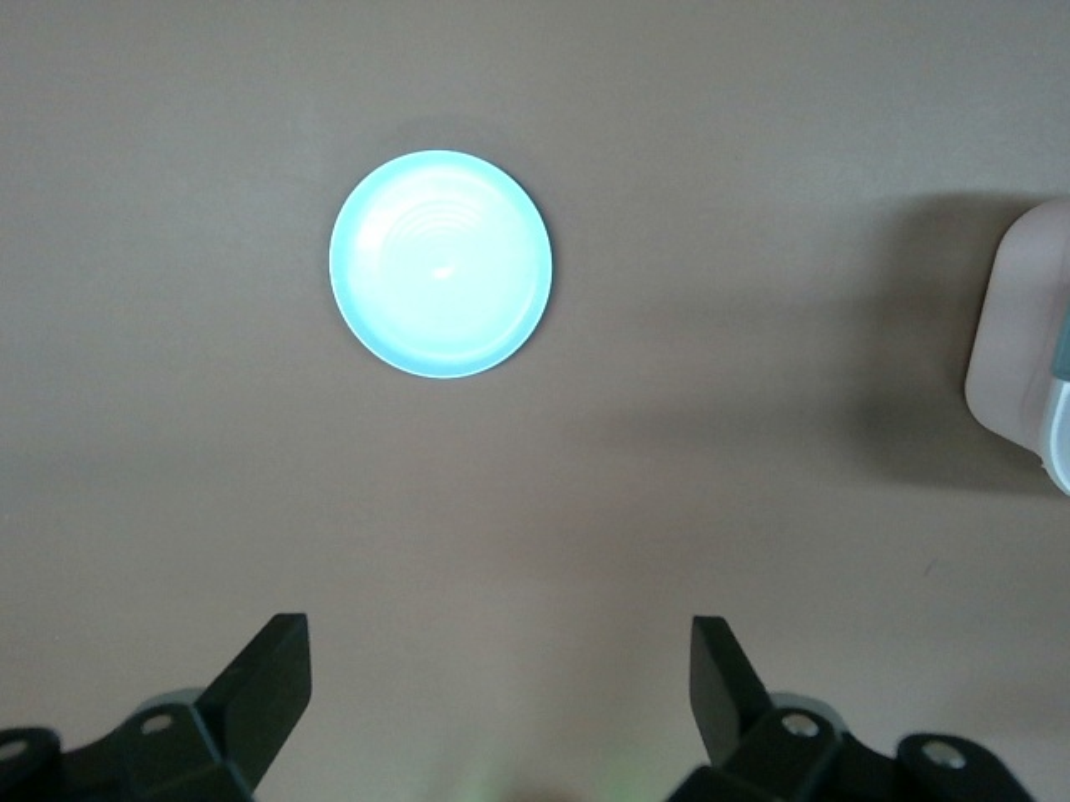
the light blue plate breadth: 184 millimeters
